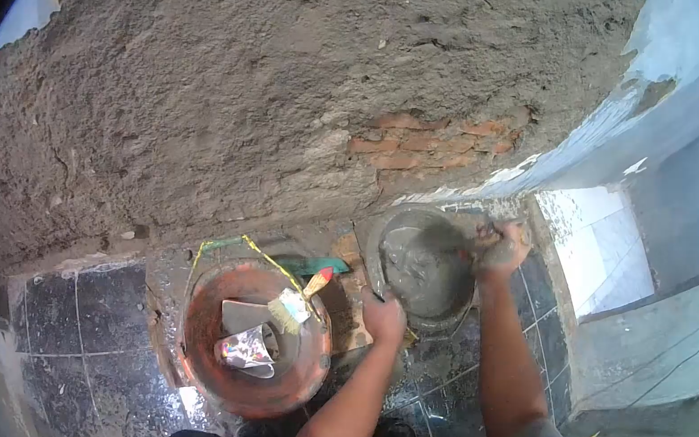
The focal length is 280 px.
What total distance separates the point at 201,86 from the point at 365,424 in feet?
1.588

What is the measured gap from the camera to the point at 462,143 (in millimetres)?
606

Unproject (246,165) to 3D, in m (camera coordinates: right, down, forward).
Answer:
(-0.180, -0.094, 0.456)

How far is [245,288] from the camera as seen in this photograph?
54.2 cm

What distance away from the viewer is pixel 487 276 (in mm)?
371

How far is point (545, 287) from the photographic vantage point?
3.113 feet

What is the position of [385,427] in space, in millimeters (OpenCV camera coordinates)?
(82, 531, 554)

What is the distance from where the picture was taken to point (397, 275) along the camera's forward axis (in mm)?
606

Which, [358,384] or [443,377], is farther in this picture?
[443,377]

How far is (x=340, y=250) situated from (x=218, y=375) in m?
0.439

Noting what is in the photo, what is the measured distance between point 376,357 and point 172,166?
44.8 cm

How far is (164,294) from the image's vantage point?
554mm

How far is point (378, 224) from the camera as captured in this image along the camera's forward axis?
1.932 feet

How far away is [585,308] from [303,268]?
130.8cm

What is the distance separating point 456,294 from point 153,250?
30.78 inches

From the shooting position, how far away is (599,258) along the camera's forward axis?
1.102 meters

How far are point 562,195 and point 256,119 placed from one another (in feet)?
4.915

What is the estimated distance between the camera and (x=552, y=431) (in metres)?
0.187

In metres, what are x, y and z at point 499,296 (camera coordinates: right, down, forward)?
(0.219, 0.113, 0.352)
